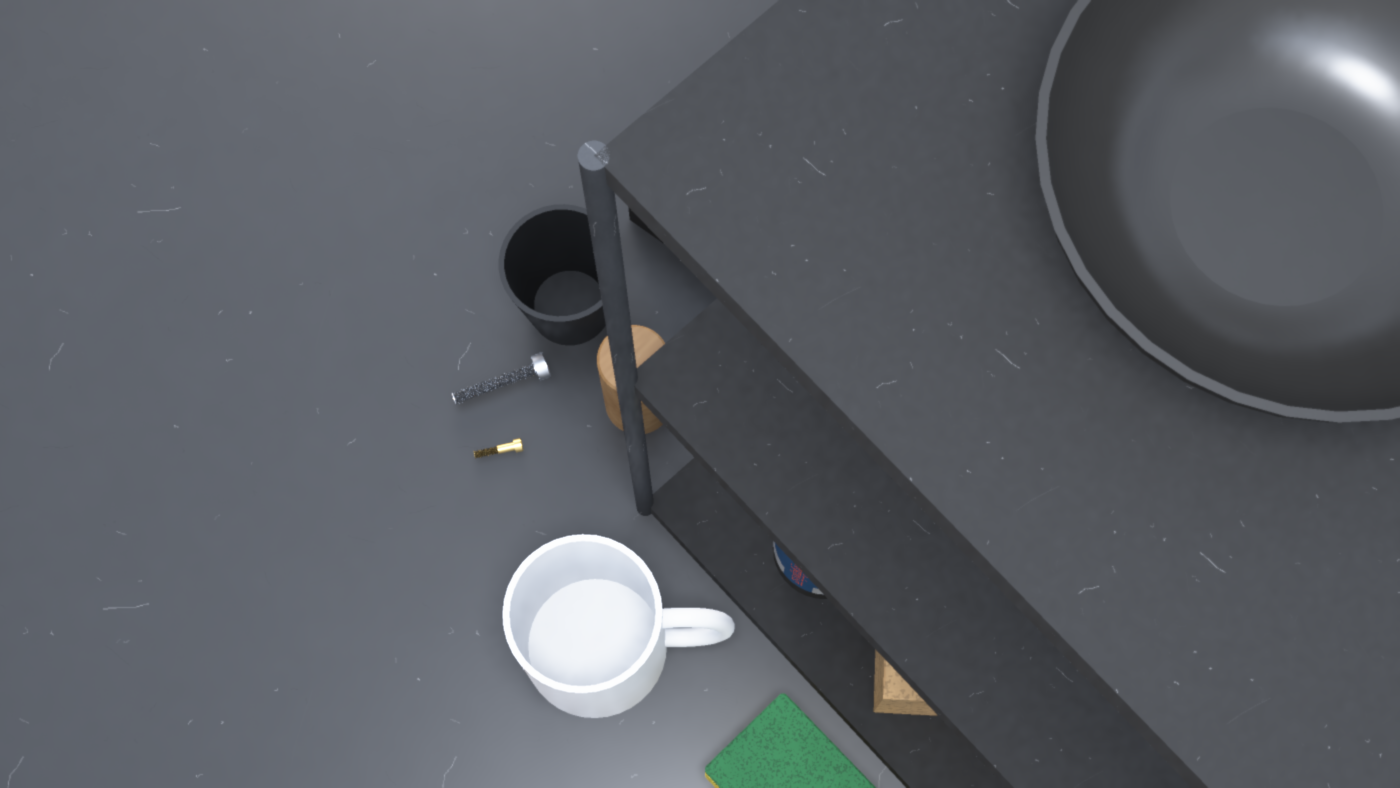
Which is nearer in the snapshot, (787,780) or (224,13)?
(787,780)

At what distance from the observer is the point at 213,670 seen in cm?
105.2

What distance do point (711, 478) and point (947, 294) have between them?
1.622 feet

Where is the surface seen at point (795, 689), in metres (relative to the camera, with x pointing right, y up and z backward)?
(0.052, -0.162, -1.048)

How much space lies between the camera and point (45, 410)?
109.3 cm

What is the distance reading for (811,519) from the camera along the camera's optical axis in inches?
31.92

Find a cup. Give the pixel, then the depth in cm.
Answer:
(554, 273), 110.9 cm

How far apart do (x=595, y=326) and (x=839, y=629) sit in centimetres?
21.6

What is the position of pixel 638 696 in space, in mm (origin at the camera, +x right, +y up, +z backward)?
(-33, -162, -1025)

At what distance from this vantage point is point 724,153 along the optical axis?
1.952 feet

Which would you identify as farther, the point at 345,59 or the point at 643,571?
the point at 345,59

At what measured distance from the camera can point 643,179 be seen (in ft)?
1.944

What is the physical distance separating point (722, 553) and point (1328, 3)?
54.2 cm

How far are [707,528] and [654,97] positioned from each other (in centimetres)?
26.9

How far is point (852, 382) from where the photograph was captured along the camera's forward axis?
0.574 meters

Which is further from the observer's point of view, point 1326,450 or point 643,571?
point 643,571

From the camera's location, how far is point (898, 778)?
103.1 centimetres

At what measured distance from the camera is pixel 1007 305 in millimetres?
581
